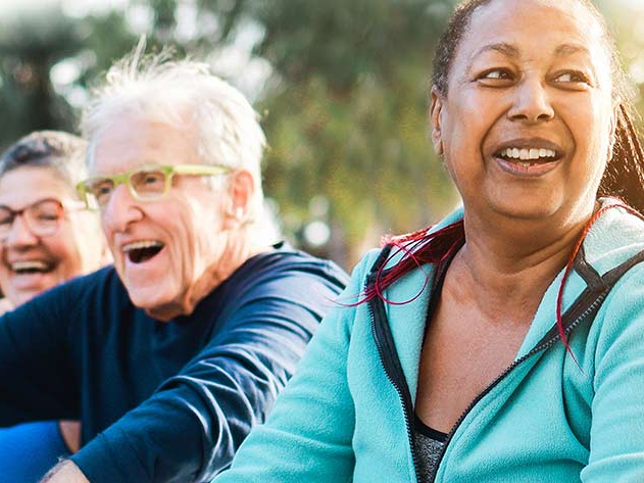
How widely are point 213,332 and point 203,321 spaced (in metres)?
0.09

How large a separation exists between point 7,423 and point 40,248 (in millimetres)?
1119

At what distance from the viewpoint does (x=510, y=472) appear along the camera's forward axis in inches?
66.1

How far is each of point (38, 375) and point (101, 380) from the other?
0.49 ft

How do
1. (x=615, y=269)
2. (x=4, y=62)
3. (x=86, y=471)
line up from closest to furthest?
(x=615, y=269)
(x=86, y=471)
(x=4, y=62)

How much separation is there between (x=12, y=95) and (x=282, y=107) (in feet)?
23.4

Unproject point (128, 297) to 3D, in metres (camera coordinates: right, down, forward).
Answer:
(-0.43, 0.12, 2.92)

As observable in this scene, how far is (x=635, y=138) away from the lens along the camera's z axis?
190cm

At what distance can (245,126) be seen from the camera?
302 cm

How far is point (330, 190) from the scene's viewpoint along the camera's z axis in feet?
68.9

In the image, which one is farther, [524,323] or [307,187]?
[307,187]

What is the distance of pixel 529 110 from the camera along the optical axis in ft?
5.49

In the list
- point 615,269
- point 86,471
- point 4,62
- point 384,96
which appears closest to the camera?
point 615,269

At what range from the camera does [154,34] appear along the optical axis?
67.4 feet

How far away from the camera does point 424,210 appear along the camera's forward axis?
2170 centimetres

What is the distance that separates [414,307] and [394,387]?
0.12 meters

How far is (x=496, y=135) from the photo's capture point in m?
1.72

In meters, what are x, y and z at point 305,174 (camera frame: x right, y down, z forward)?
(-0.27, -1.03, 20.58)

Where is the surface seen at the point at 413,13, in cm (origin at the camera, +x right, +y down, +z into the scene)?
(130, -330, 1967)

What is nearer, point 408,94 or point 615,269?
point 615,269

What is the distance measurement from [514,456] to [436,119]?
49cm

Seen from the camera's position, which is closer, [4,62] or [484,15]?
[484,15]

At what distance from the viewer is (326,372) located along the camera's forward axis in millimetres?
1944
